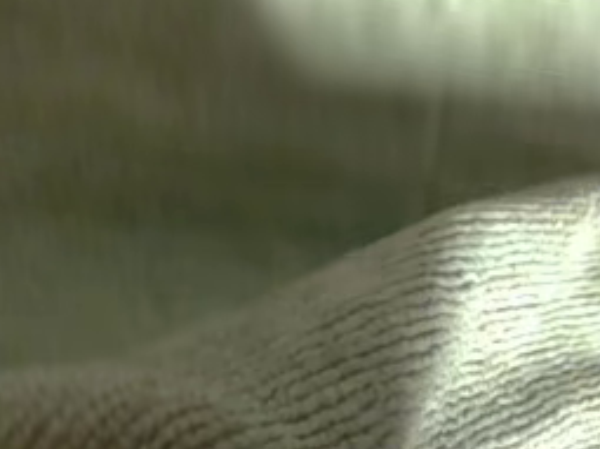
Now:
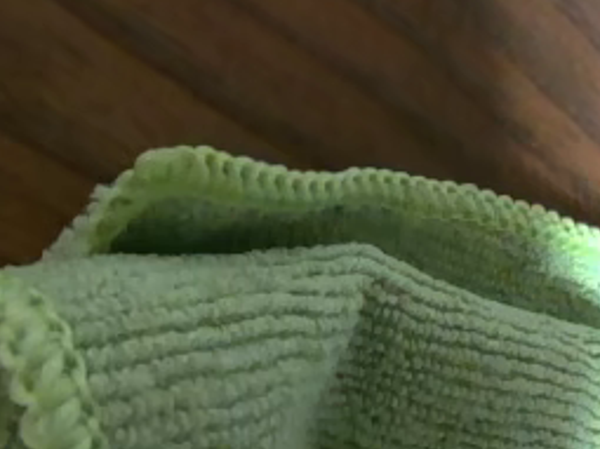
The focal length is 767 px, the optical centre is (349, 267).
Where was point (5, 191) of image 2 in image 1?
out of view
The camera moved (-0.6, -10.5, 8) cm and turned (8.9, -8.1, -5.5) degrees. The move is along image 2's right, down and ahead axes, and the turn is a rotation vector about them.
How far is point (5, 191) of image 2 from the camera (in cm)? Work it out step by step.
Same point in image 1: out of view, so can't triangulate
Depth ≈ 7.9 cm
